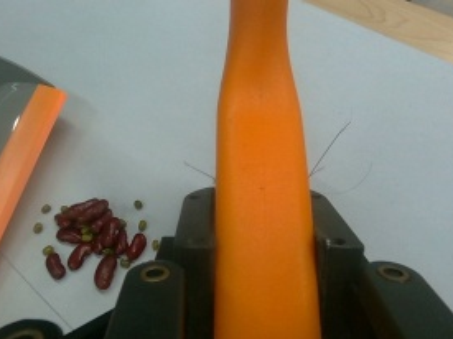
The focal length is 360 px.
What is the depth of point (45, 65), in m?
0.263
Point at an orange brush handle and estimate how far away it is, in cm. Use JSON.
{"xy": [267, 320], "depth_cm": 7.4}
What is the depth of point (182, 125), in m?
0.231
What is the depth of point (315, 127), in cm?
23.1
